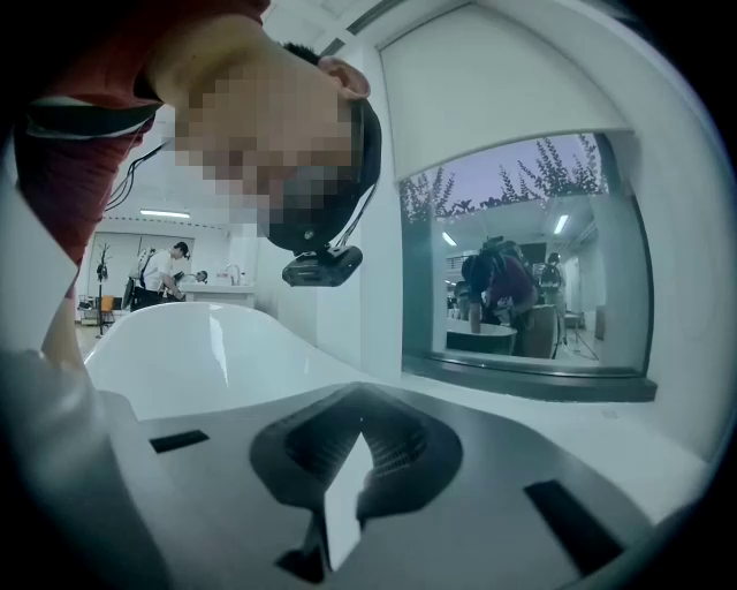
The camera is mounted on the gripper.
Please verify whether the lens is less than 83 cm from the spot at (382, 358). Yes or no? yes
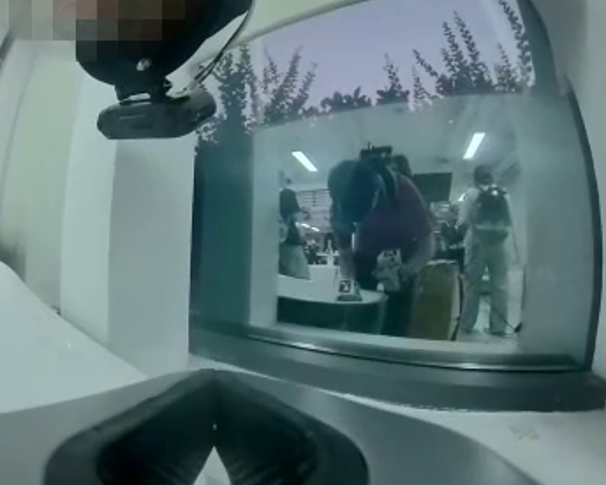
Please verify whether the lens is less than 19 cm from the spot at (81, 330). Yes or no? no
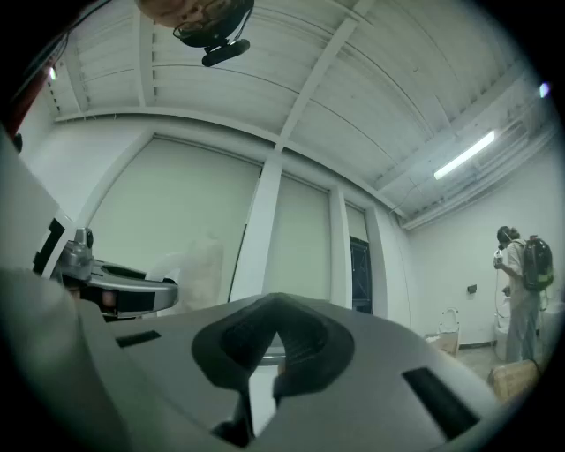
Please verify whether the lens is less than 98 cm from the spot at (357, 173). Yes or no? no
